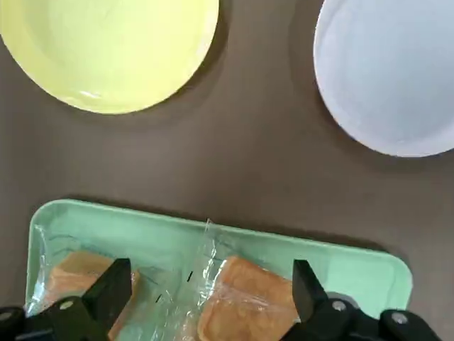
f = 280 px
Q1. How much should the claw move across and up or down to aim at the yellow plate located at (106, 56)?
A1. left: 0.101 m / up: 0.143 m

Q2. Measured only along the gripper's pointing direction, how far away from the fingertips is the yellow plate?
A2. 0.102 m

